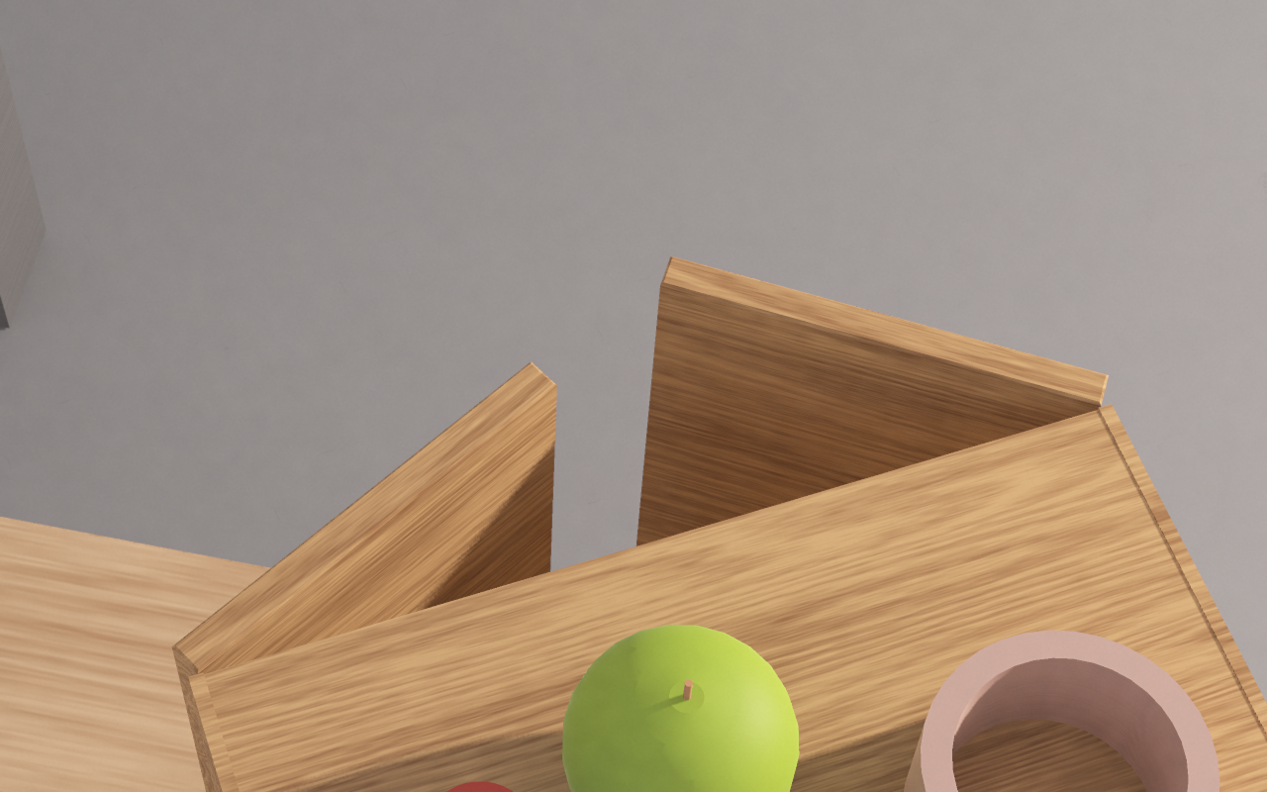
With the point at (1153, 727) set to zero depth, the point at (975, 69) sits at 1.649 m.
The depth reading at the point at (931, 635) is 0.937 m.
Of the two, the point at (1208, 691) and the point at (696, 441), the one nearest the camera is the point at (1208, 691).
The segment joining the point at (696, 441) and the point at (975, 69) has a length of 1.504 m.
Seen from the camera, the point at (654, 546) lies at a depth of 0.951 m.
